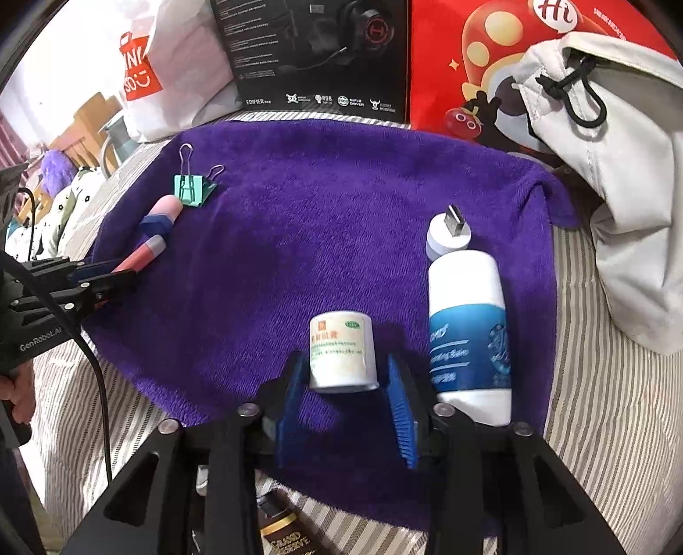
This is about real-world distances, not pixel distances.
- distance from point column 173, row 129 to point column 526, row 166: 402 millimeters
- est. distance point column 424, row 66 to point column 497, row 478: 256 millimeters
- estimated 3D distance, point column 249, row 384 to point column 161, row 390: 47 millimeters
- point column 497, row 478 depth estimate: 52 millimeters
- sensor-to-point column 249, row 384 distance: 126 millimeters
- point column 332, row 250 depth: 160 millimeters
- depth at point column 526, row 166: 135 millimeters
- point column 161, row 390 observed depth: 96 millimeters
